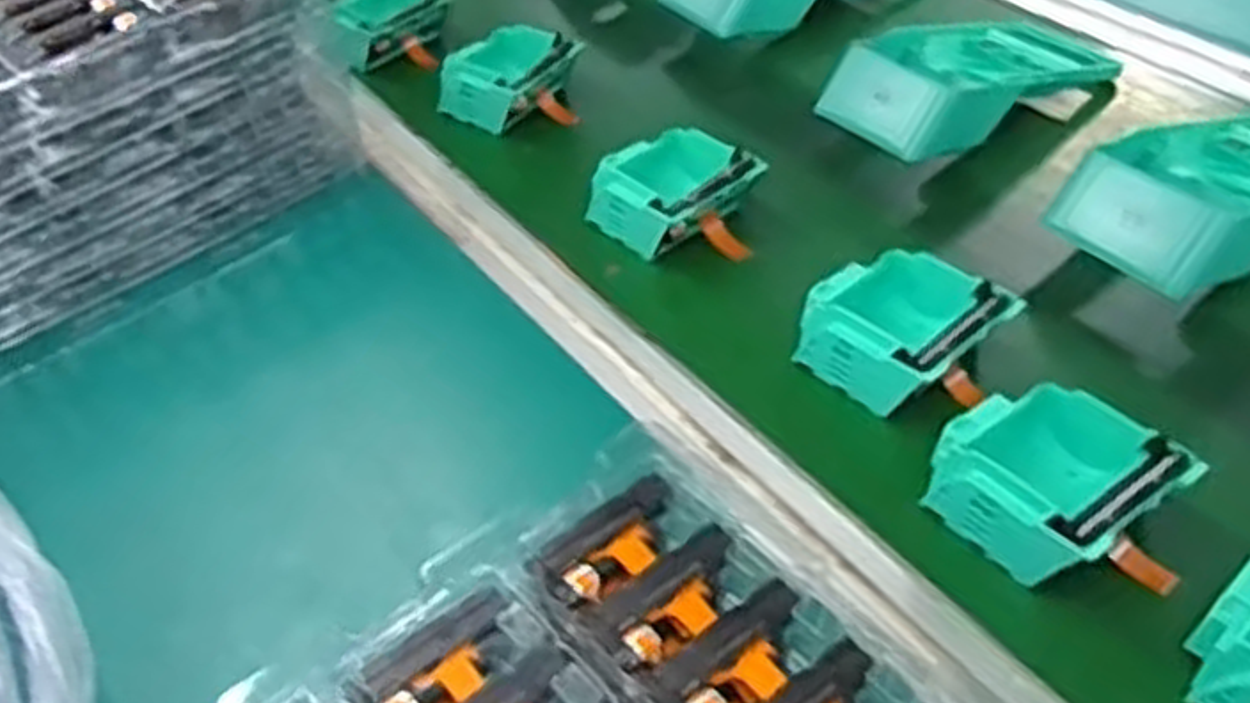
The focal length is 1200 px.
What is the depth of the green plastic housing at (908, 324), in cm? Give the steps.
Endpoints: (801, 312), (980, 398)
Real span ≈ 9.5 cm
Apparent span = sqrt((980 - 801)^2 + (398 - 312)^2) = 199 px
Depth = focal length * real span / apparent span = 1200 * 9.5 / 199 = 57.3 cm
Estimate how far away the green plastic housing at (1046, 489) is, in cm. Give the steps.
Endpoints: (929, 473), (1205, 473)
Real span ≈ 11.2 cm
Apparent span = 1205 - 929 = 276 px
Depth = focal length * real span / apparent span = 1200 * 11.2 / 276 = 48.7 cm
